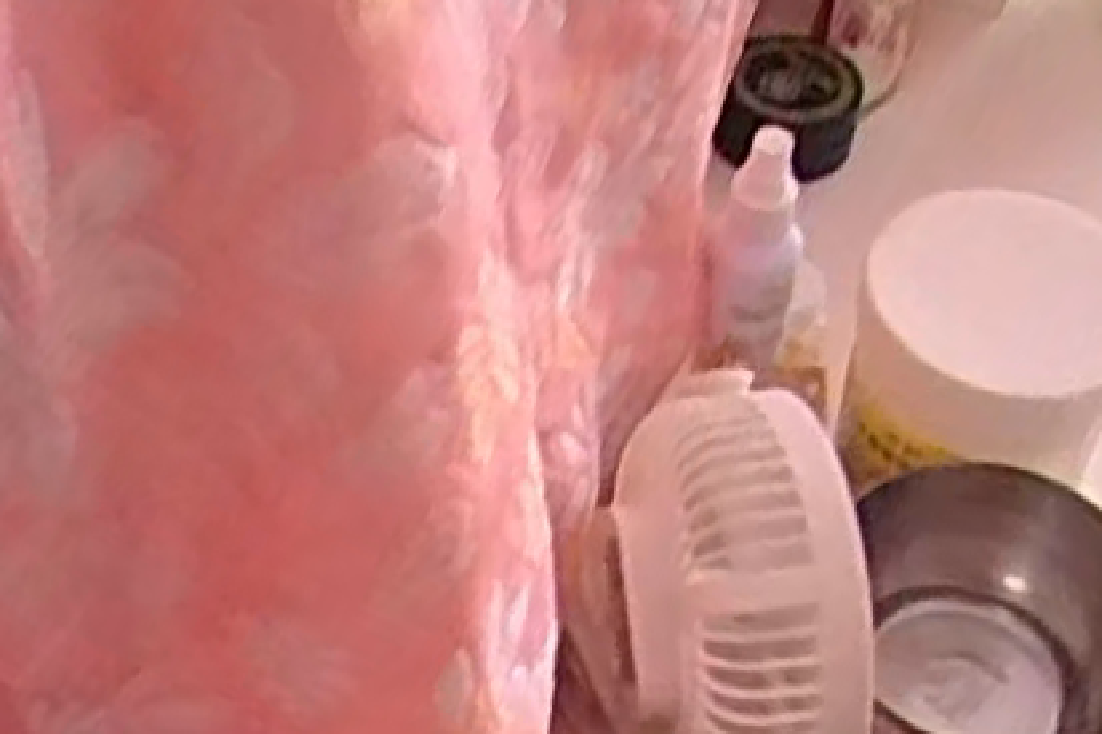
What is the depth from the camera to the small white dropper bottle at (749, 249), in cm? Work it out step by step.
Edge pixels: (777, 126), (737, 364)
Actual size parallel to the image plane ~ 9.9 cm
Size in pixels = sqrt((777 - 737)**2 + (364 - 126)**2) = 241 px
Focal length ~ 1790 px
Depth = focal length * actual size / size in pixels = 1790 * 9.9 / 241 = 73.5 cm
